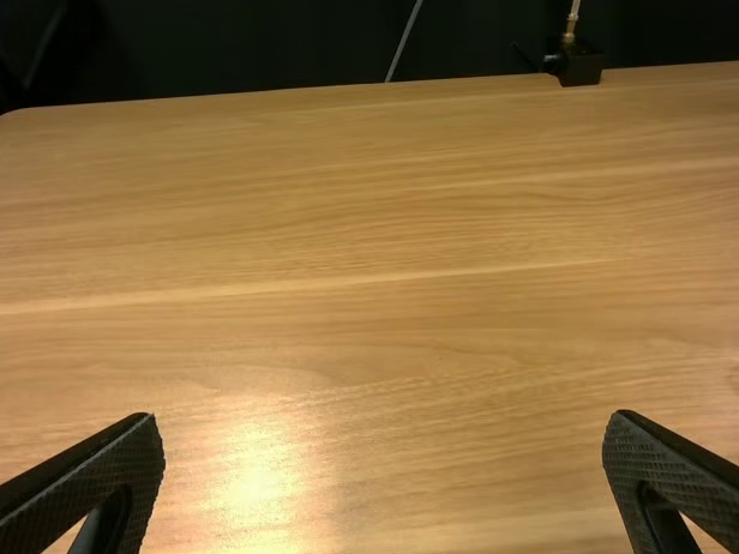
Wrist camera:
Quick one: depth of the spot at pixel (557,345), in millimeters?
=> Roughly 264 millimeters.
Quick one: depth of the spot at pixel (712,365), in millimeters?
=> Roughly 249 millimeters.
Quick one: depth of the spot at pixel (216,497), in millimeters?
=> Roughly 211 millimeters.
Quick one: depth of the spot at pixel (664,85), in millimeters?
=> Roughly 534 millimeters.
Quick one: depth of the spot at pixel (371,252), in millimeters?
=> Roughly 334 millimeters.
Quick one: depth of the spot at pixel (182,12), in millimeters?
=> Roughly 546 millimeters.
